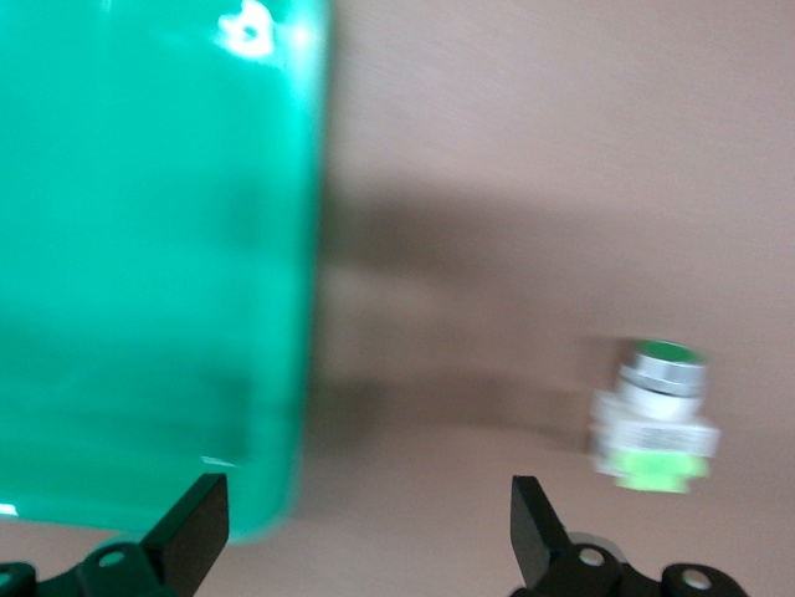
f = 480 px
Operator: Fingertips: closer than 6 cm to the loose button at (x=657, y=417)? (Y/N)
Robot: N.
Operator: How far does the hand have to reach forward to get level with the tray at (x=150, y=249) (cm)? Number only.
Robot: 5.4
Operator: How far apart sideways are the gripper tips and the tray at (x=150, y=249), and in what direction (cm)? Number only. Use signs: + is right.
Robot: -10.0
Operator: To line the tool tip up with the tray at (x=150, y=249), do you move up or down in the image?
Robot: up
